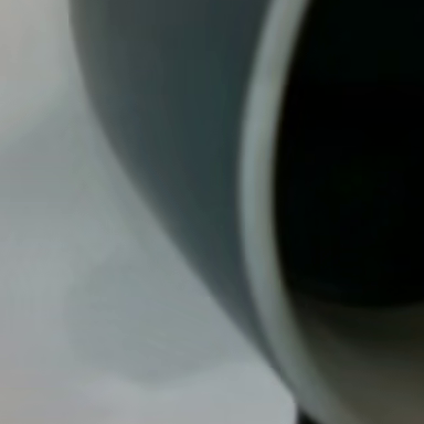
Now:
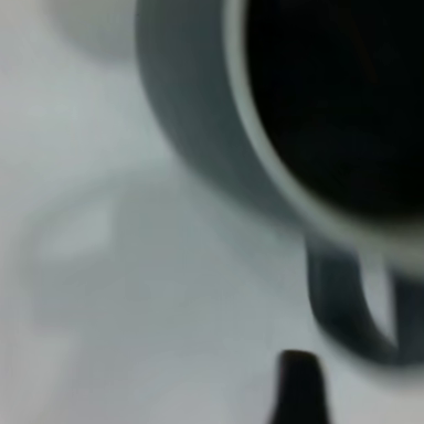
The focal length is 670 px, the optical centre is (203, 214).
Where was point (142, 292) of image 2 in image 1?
out of view
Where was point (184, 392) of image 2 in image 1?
out of view
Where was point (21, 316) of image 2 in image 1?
out of view
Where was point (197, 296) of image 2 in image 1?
out of view
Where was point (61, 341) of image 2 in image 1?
out of view
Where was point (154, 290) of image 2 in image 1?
out of view
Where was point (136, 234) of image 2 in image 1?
out of view
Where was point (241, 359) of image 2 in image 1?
out of view
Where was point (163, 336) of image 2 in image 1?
out of view
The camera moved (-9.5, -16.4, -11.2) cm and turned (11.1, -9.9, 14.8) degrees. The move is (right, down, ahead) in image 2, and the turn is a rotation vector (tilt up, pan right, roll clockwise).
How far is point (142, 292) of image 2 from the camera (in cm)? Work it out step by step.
Same point in image 1: out of view, so can't triangulate
Estimated depth ≈ 21.1 cm
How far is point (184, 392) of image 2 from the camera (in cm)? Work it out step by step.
Same point in image 1: out of view, so can't triangulate
Estimated depth ≈ 22.2 cm
